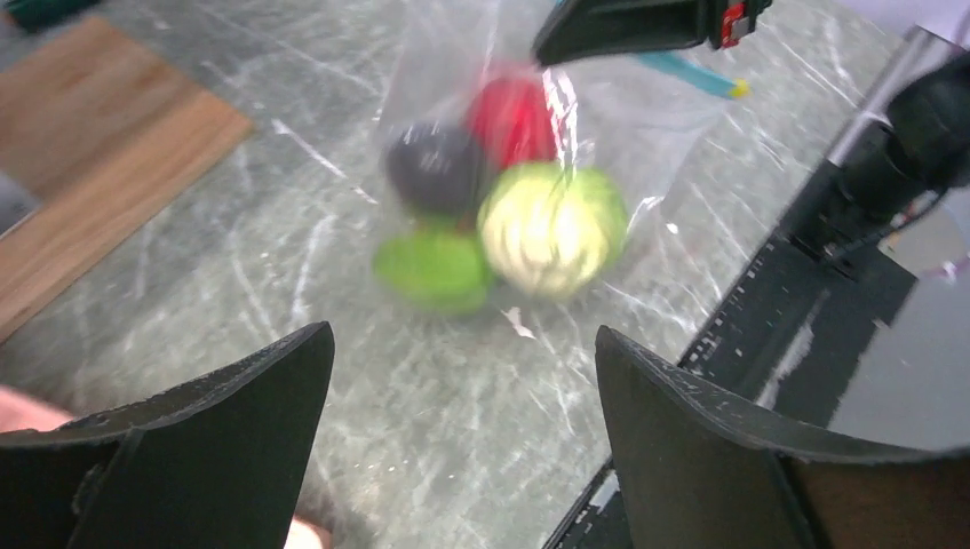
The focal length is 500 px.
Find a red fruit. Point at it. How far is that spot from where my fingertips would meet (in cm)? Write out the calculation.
Where the fingertips would meet: pixel (463, 335), depth ≈ 14.9 cm
Red fruit: pixel (510, 119), depth ≈ 31.8 cm
Forward = object depth - fingertip depth = 31.8 - 14.9 = 16.9 cm
Right of the fingertips ≈ 2.3 cm
Down from the fingertips ≈ -11.9 cm
Straight-line distance = √(forward² + right² + down²) = √(16.9² + 2.3² + (-11.9)²) = 20.8 cm
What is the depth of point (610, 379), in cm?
13.0
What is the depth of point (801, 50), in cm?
57.1
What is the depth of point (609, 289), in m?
0.433
